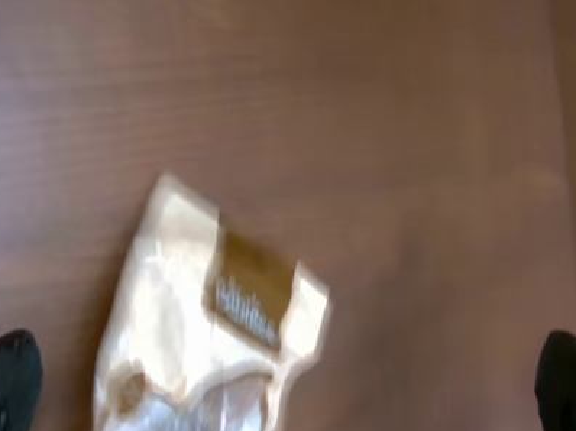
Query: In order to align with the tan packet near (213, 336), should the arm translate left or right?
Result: To grasp the tan packet near (213, 336), the jaws have to slide left.
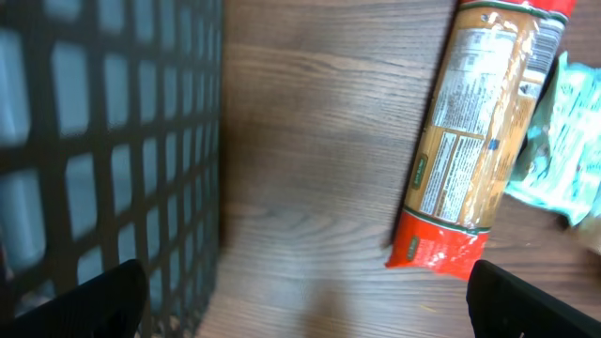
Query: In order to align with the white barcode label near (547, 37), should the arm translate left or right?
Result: To grasp the white barcode label near (547, 37), the jaws have to slide right.
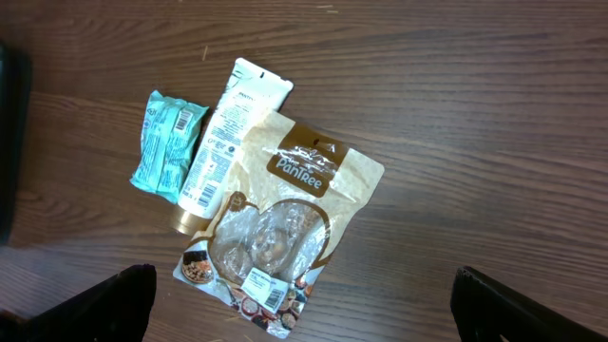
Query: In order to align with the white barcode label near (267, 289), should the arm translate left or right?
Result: To grasp the white barcode label near (267, 289), the jaws have to slide left.
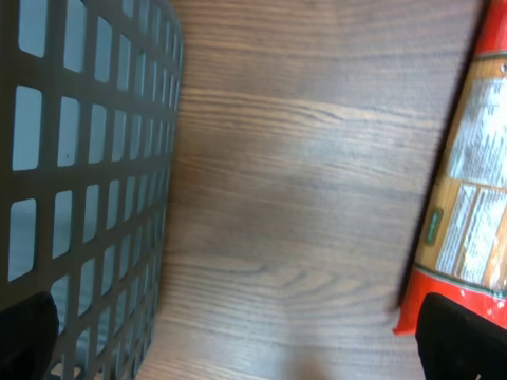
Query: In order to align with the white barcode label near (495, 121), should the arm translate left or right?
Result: To grasp the white barcode label near (495, 121), the jaws have to slide right.
